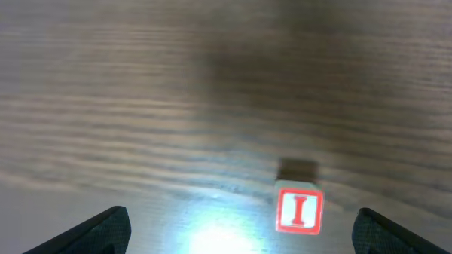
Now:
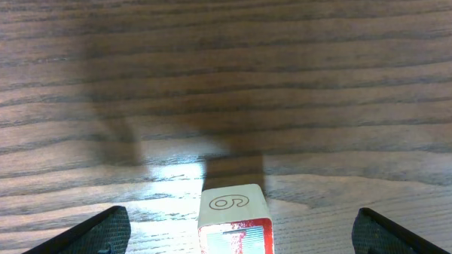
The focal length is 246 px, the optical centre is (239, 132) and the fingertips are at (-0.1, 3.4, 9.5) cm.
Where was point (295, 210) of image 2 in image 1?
[334, 209]
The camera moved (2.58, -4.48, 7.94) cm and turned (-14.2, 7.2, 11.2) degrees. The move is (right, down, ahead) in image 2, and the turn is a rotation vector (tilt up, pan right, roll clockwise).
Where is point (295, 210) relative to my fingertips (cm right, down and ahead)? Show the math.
Match in image 1: (334, 209)
Lens distortion: small
With the camera's turn undone = (334, 209) rotated by (14.2, -7.2, -11.2) degrees = (304, 129)
Disparity in y = 129 − 210 = -81 px
Pixels from centre = 129 − 132 = -3 px
Depth = (focal length × move down − pixels from centre × move ahead) / disparity = (246 × (-4.48) − (-3) × 7.94) / (-81) = (-1102.08 − (-23.82)) / (-81) = -1078.26 / (-81) = 13.3 cm
Right of the camera = (x − centre x) × depth / focal length = (295 − 239) × 13.3 / 246 = 3.0 cm
Down from the camera = (y − centre y) × depth / focal length = (210 − 132) × 13.3 / 246 = 4.2 cm
Offset = (right, down, depth) − fingertips = (3.0, 4.2, 13.3) − (-0.1, 3.4, 9.5) = (3.1, 0.8, 3.8) cm
Between the fingers? no
